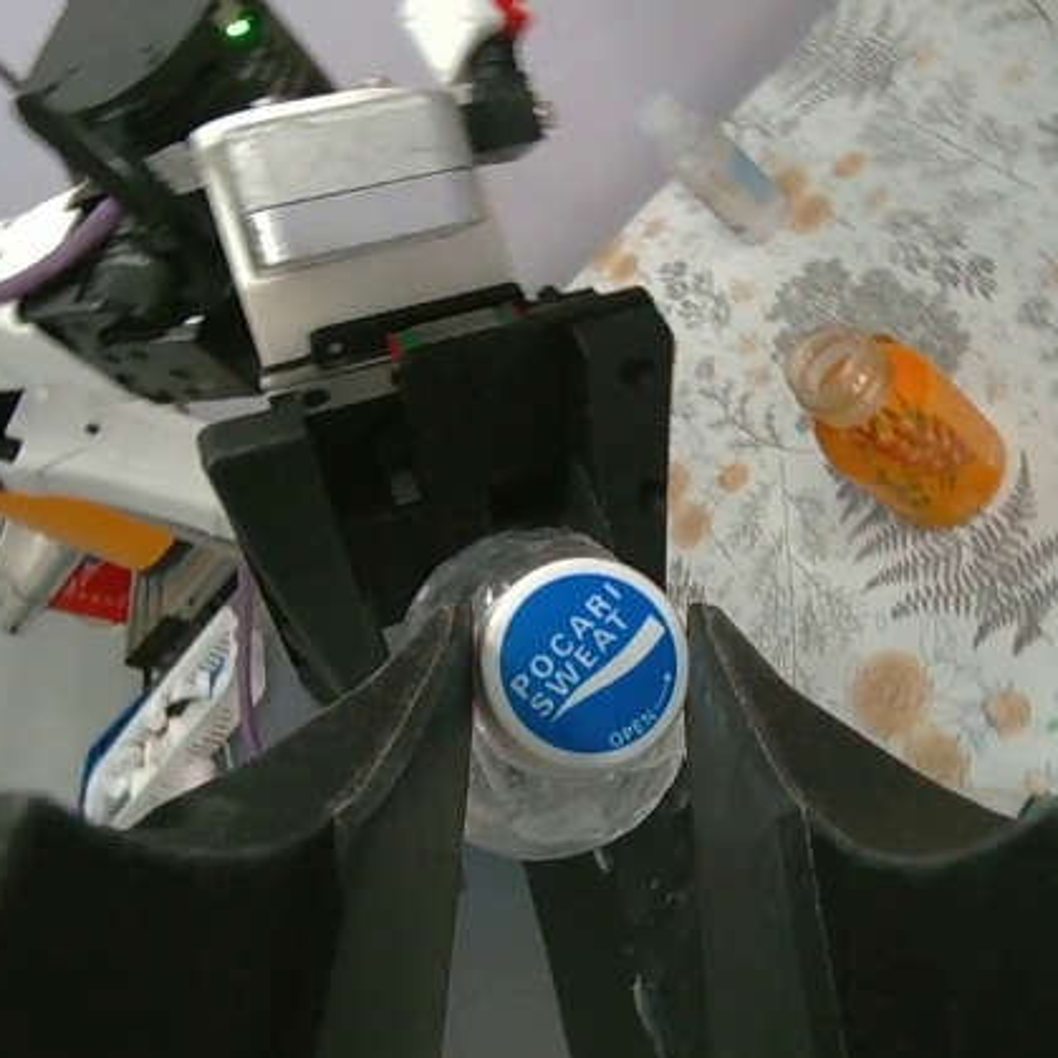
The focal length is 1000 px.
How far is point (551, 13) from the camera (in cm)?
70.5
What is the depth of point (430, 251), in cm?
21.2
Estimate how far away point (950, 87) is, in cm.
59.8
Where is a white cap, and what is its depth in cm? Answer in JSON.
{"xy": [584, 655], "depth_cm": 13.7}
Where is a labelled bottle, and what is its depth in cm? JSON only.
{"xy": [708, 162], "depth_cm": 61.6}
